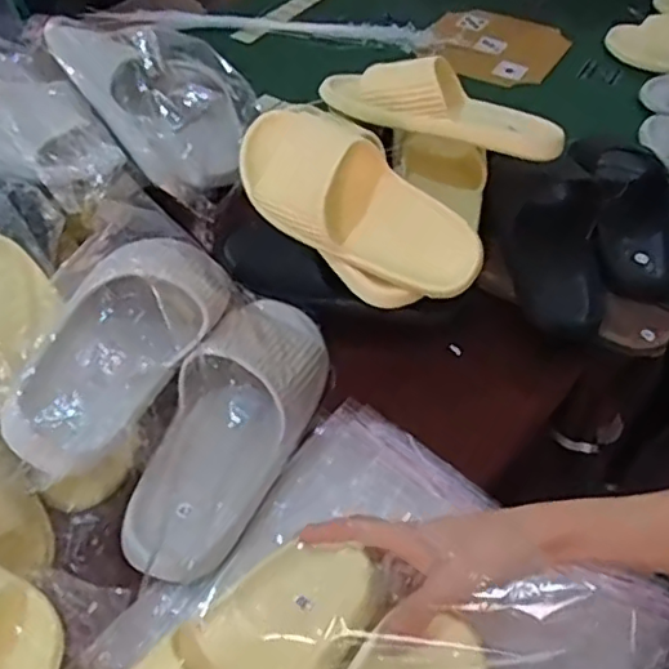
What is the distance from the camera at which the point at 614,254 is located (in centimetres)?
75.3

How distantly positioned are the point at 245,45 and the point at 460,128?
57.3 cm

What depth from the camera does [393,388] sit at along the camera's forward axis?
731 mm

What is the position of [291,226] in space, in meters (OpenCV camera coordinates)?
(-0.038, -0.098, 0.662)

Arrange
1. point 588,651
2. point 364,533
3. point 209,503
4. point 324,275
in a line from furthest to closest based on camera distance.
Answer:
point 324,275
point 209,503
point 364,533
point 588,651

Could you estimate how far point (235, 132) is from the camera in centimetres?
92.6

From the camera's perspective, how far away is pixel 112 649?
1.747 feet

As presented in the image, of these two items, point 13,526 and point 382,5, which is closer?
point 13,526

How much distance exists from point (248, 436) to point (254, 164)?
0.252m

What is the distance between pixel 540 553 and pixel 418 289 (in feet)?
0.870

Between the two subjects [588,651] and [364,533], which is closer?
[588,651]

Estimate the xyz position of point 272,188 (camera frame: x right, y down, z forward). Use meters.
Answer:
(-0.057, -0.134, 0.672)

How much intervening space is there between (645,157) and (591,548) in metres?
0.535

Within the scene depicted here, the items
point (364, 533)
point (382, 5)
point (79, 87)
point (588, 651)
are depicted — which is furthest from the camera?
point (382, 5)

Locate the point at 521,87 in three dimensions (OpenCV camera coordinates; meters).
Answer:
(0.280, -0.371, 1.067)

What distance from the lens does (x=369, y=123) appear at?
0.730 m

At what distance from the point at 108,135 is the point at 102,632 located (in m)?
0.485

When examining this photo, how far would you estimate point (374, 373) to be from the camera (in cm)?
73.1

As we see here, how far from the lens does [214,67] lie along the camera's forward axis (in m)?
0.936

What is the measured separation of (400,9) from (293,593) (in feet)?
3.988

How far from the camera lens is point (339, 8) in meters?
1.340

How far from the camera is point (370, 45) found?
1.117 m

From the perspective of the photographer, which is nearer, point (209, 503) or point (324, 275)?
point (209, 503)
